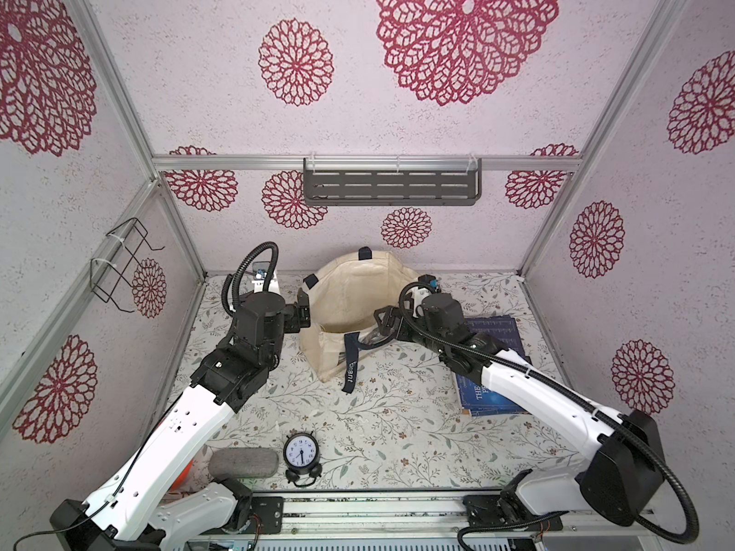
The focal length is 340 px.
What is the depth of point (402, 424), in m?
0.889
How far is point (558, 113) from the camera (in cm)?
86.7
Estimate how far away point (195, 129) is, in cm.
88.9
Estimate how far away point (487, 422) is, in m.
0.896
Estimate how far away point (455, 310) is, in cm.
58.4
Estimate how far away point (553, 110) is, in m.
0.860
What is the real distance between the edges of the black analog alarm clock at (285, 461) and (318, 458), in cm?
7.7
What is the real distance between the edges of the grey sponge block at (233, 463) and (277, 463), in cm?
10.2
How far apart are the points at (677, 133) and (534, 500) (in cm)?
78.7
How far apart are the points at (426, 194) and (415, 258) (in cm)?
33.0
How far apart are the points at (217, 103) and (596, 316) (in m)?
1.141
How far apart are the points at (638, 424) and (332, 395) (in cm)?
66.2
